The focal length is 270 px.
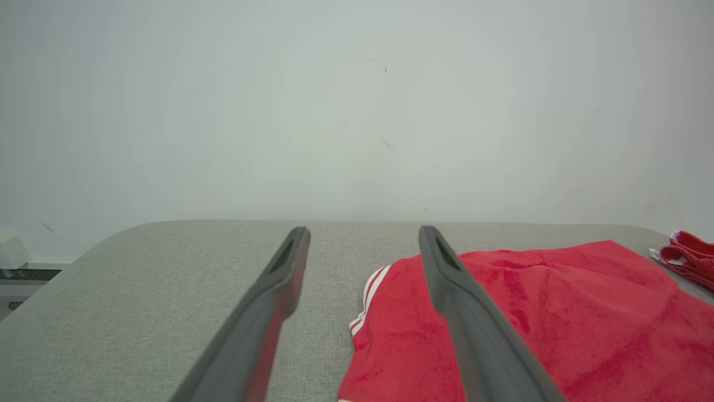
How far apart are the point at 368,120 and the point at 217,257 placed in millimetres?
450

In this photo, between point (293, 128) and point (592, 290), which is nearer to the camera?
point (592, 290)

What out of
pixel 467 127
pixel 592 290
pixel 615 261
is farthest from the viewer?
pixel 467 127

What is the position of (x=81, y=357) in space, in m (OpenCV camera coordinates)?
(-0.242, 0.126, 0.223)

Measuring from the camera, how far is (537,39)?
59.4 cm

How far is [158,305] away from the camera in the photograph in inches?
10.85

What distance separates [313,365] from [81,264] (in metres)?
0.356

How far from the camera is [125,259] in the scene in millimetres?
350

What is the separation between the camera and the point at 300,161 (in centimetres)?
66.9

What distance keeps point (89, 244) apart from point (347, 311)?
33.76 inches

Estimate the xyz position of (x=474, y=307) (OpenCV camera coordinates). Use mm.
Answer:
(30, 24, 69)

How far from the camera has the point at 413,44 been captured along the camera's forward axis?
0.582m

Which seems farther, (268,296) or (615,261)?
(615,261)

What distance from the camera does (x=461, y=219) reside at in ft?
2.537

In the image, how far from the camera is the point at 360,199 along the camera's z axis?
72.2 centimetres

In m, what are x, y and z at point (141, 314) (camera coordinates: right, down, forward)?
(-0.217, 0.101, 0.266)

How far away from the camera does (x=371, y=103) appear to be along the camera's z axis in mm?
625

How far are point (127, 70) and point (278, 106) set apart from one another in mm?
323

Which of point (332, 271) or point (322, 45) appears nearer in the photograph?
point (332, 271)

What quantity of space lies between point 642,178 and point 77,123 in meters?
1.496

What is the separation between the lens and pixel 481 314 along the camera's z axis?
6.7 centimetres

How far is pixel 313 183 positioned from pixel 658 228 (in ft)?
3.708

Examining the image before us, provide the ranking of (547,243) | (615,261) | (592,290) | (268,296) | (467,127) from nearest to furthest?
1. (268,296)
2. (592,290)
3. (615,261)
4. (547,243)
5. (467,127)
